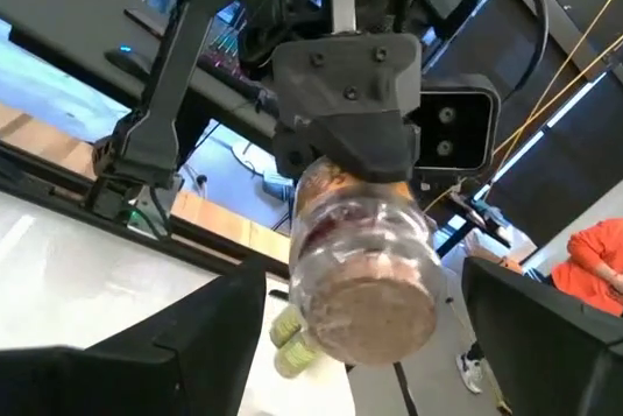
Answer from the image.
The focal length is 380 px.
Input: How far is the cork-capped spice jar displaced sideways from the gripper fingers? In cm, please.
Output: left: 0.3 cm
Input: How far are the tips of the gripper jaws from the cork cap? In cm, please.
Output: 1.9 cm
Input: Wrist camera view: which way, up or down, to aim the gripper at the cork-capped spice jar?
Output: up
